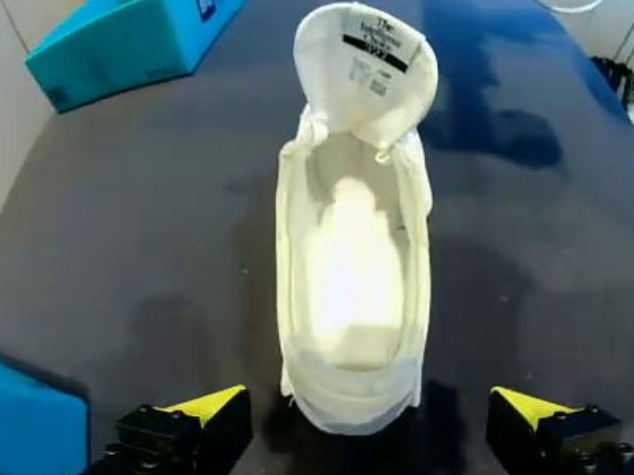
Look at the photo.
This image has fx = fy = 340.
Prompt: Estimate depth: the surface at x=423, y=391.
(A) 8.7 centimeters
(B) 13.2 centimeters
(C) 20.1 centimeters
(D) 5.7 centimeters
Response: C

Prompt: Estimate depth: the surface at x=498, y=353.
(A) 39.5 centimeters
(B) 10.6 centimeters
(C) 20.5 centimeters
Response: C

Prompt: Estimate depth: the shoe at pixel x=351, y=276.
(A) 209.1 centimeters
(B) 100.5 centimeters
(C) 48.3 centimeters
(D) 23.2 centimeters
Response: D

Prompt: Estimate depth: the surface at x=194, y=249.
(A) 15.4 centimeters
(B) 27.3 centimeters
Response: B

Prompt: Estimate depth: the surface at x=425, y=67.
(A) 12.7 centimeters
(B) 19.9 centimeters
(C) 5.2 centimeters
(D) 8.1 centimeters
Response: A

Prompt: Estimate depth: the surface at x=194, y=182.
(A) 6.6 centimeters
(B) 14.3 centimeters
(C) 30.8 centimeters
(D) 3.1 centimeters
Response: C

